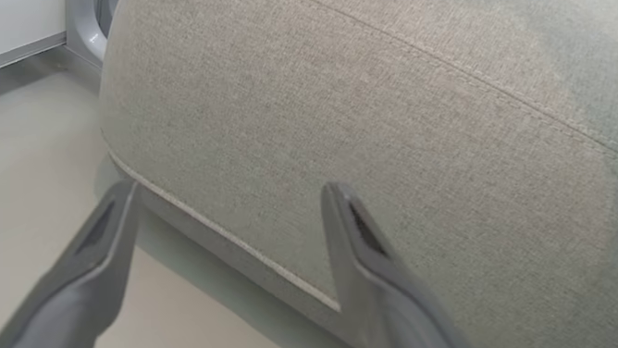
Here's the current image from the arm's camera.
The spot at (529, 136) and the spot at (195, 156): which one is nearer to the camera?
spot at (529, 136)
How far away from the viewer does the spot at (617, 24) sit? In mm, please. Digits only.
363
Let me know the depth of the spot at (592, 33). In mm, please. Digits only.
342
